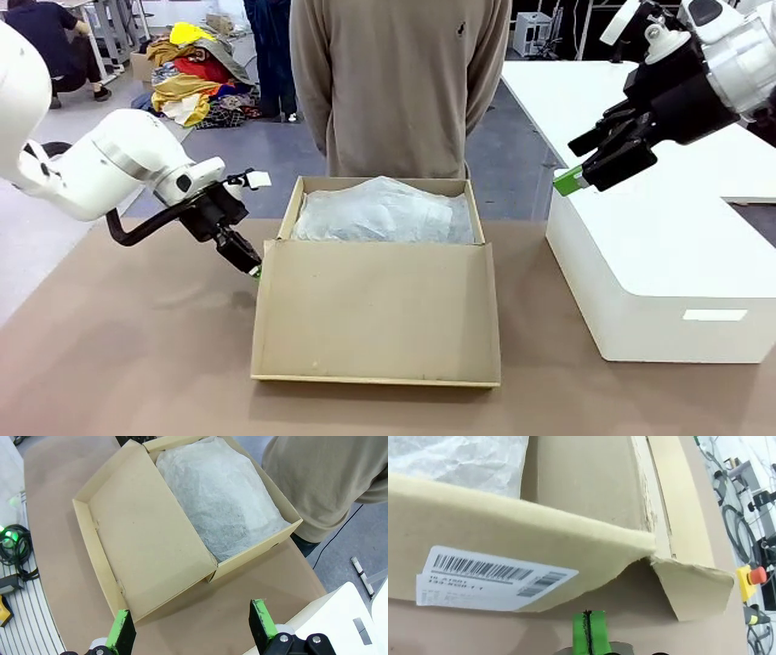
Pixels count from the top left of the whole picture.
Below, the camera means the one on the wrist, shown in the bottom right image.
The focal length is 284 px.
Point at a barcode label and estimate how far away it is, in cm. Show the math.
Position in the image: (493, 575)
Endpoints: (417, 574), (561, 585)
Span in pixels = √((561 - 417)² + (585 - 574)²) = 144 px
True span ≈ 5.2 cm
Depth = focal length × true span / span in pixels = 284 × 5.2 / 144 = 10.3 cm
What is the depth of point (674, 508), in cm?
29.4
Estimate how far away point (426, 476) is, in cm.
10.6
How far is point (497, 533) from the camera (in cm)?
7.0
